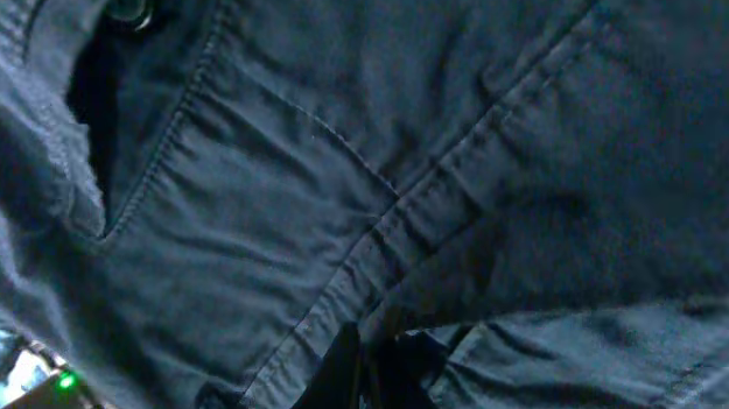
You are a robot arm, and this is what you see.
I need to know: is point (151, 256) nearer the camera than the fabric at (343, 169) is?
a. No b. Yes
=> a
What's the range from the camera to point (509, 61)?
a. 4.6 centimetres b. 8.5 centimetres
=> b
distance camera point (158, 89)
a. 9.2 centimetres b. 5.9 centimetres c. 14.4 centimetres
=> c
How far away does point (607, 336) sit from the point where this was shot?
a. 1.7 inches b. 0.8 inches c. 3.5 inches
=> c
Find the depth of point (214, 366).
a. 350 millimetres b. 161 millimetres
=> b
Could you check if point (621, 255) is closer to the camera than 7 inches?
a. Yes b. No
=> a
